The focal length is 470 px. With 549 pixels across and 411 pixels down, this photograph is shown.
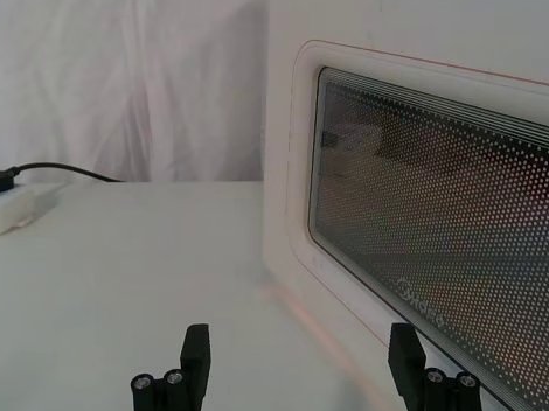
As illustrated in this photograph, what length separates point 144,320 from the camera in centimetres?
36.6

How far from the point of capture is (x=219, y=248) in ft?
1.54

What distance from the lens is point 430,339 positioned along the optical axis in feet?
0.84

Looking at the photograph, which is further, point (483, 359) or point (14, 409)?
point (14, 409)

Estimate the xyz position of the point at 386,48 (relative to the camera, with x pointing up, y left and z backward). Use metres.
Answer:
(0.082, -0.058, -0.237)

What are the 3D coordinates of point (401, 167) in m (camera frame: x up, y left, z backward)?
(0.021, -0.070, -0.256)

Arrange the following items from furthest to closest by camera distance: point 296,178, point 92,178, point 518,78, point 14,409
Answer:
1. point 92,178
2. point 296,178
3. point 14,409
4. point 518,78

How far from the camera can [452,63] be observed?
20.4 centimetres

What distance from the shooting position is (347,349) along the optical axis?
1.097 ft

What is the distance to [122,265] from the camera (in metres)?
0.43

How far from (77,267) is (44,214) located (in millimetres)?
132

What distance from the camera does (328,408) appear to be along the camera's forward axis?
0.964 ft

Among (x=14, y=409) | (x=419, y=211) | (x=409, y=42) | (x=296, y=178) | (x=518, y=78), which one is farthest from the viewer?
(x=296, y=178)

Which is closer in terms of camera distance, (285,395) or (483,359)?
(483,359)

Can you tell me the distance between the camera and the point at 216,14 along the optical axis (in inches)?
23.67

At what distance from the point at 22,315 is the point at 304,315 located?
22.2 centimetres

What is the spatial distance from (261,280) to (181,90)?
0.34 m

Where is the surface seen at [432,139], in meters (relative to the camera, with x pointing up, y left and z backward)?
(0.033, -0.080, -0.232)

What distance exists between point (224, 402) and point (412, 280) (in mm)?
139

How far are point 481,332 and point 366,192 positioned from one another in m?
0.10

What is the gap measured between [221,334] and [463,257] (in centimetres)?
19.5

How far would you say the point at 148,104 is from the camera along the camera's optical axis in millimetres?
641
